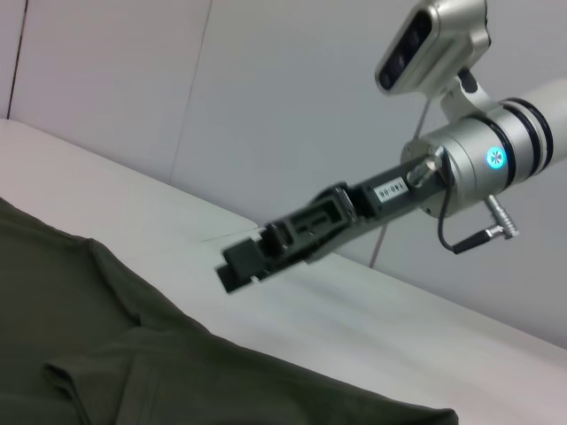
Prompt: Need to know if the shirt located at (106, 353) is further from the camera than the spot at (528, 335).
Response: no

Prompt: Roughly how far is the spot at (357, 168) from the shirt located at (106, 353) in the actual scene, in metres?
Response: 0.523 m

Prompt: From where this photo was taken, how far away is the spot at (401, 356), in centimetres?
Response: 52.6 cm

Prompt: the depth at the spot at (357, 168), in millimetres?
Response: 806 mm

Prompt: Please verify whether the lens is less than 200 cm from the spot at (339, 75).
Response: yes

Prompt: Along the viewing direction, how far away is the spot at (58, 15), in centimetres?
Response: 99.6 cm

